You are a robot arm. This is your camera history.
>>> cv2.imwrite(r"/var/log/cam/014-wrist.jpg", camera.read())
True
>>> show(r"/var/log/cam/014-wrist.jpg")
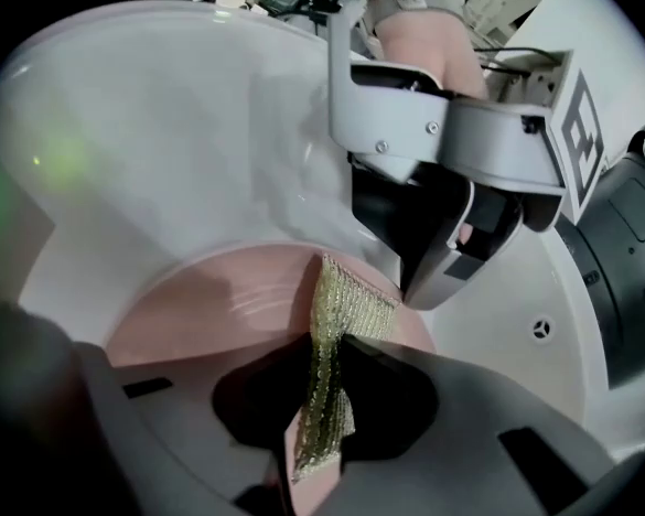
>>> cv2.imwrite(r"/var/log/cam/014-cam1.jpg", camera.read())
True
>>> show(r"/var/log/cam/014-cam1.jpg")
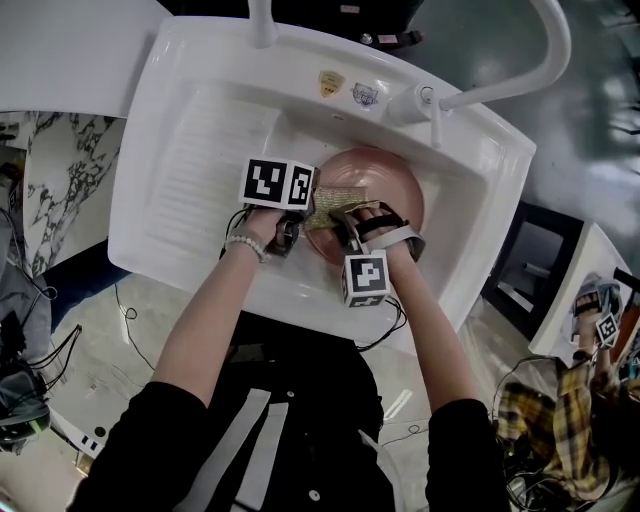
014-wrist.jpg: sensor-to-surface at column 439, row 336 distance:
15.6cm
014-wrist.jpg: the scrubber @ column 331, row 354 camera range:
7.7cm
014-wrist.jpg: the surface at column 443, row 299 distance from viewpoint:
11.5cm
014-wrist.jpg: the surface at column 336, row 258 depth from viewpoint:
12.1cm
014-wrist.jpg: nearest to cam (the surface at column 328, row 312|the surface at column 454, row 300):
the surface at column 328, row 312
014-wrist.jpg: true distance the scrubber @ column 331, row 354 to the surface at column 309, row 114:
17.2cm
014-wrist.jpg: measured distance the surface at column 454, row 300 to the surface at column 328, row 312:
18.4cm
